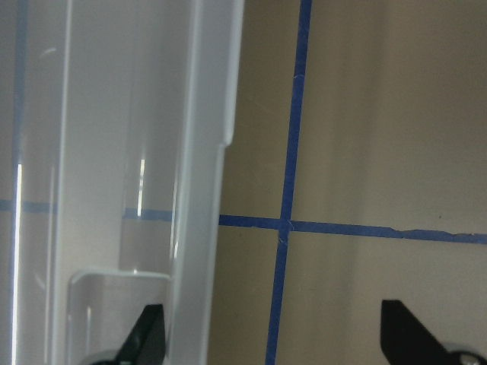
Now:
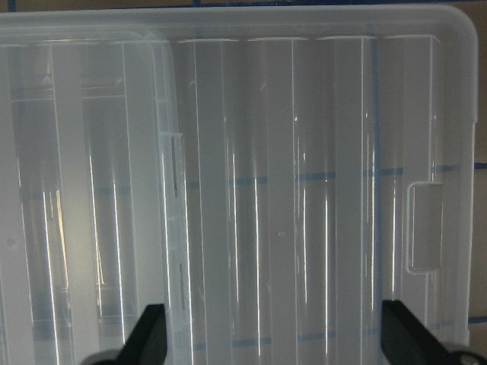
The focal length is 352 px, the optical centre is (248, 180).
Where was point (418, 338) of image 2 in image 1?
on the gripper
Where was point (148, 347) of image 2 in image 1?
on the gripper
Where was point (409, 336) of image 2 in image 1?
on the gripper
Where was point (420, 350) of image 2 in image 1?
on the gripper
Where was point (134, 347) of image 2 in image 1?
on the gripper
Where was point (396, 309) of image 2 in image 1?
on the gripper
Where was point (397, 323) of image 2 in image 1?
on the gripper
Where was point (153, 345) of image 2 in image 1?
on the gripper
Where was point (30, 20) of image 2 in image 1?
out of view
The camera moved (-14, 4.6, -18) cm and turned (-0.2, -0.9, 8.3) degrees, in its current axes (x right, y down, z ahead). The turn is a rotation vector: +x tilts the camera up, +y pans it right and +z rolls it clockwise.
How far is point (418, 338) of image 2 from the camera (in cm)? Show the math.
Same point in image 1: it moves with the camera, so can't triangulate
Depth ≈ 11.6 cm
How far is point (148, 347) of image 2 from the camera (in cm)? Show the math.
Same point in image 1: it moves with the camera, so can't triangulate
Depth ≈ 11.9 cm
